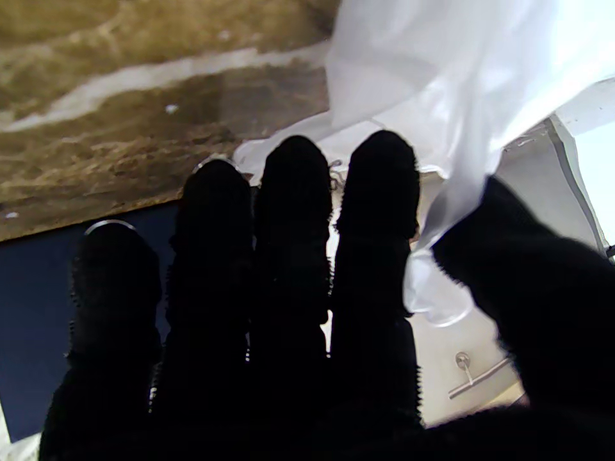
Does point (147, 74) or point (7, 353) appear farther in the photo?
point (7, 353)

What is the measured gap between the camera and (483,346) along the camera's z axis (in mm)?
694

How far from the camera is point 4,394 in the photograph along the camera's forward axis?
4.79 inches

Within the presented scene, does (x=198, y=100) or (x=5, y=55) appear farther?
(x=198, y=100)

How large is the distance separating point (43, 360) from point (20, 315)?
2.0 cm

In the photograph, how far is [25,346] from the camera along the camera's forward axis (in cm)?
12.7

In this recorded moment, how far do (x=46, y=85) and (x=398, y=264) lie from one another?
0.08 m

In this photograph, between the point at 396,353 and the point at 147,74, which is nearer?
the point at 147,74

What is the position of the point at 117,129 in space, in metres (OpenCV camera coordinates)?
(-0.046, -0.025, 0.081)

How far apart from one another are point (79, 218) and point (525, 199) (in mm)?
904

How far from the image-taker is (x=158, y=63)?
64 mm

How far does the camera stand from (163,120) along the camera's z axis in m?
0.09

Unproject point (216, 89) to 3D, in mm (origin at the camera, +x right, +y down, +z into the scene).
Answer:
(-22, -33, 81)

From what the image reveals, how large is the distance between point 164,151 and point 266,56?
0.156ft

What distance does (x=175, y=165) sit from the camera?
12.0 cm

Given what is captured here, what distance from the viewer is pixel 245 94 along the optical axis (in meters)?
0.09

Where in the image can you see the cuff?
(456, 77)

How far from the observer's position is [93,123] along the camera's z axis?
7.6cm
